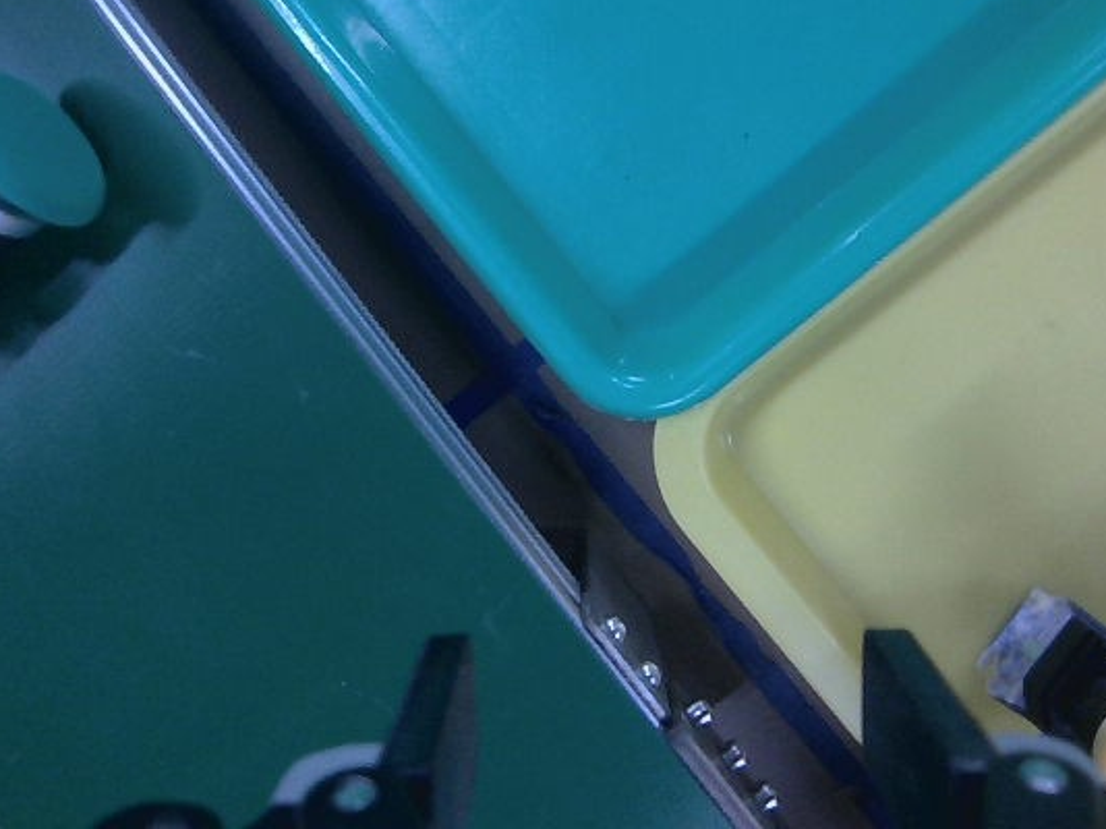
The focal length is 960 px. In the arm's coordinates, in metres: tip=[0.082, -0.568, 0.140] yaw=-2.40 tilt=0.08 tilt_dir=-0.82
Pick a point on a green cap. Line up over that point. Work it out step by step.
Green cap: pixel (25, 156)
Spot straight below the gripper: (635, 501)
Error right in the image ≈ -0.135 m
Error up in the image ≈ 0.098 m
Image right, in the arm's axes = (cos(yaw), sin(yaw)) = (cos(-2.40), sin(-2.40)) = (-0.737, -0.675)
Image up, in the arm's axes = (-sin(yaw), cos(yaw)) = (0.675, -0.737)
Move = error right × image right + error up × image up = -0.135 × (-0.737, -0.675) + 0.098 × (0.675, -0.737) = (0.166, 0.019) m
New position = tip + move = (0.082, -0.568) + (0.166, 0.019) = (0.248, -0.549) m
Distance to move = √(0.166² + 0.019²) = 0.167 m
Lined up to begin with (within 0.02 m)? 0.167 ≥ 0.02, so no
